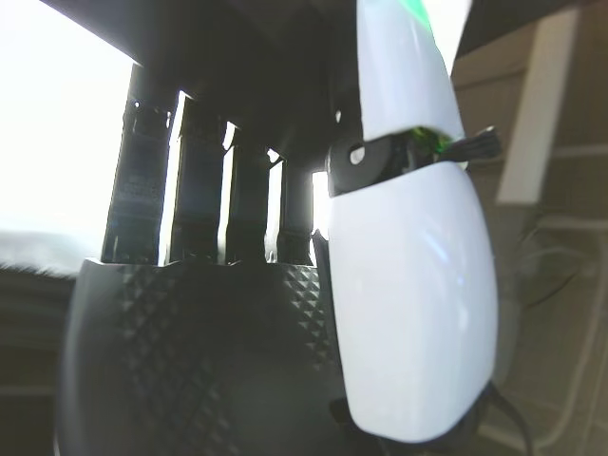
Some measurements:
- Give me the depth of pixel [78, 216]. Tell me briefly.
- The picture puts pixel [78, 216] at a depth of 36.5 cm.
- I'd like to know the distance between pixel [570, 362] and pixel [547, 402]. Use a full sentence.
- Taking depth into account, pixel [570, 362] and pixel [547, 402] are 27.9 cm apart.
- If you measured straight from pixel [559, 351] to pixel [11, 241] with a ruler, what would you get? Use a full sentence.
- In the real scene, pixel [559, 351] and pixel [11, 241] are separated by 236.9 cm, point to point.
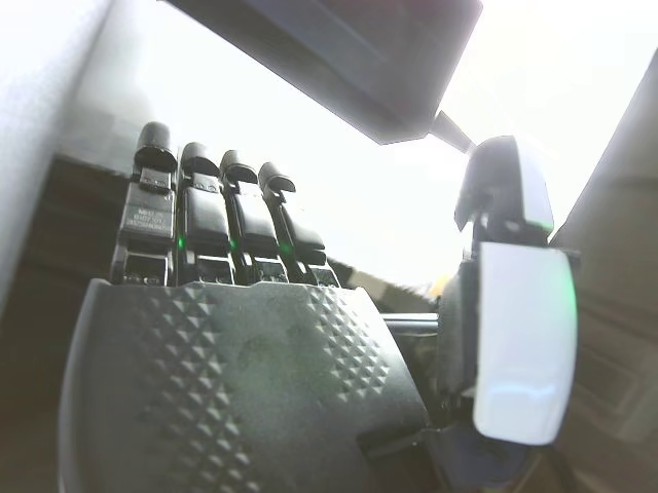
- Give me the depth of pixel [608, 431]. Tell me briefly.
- The picture puts pixel [608, 431] at a depth of 154.9 cm.
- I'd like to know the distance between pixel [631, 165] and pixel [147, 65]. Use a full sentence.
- Taking depth into account, pixel [631, 165] and pixel [147, 65] are 189.6 cm apart.
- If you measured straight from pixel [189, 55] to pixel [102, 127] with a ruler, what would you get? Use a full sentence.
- In the real scene, pixel [189, 55] and pixel [102, 127] are separated by 13.8 cm, point to point.
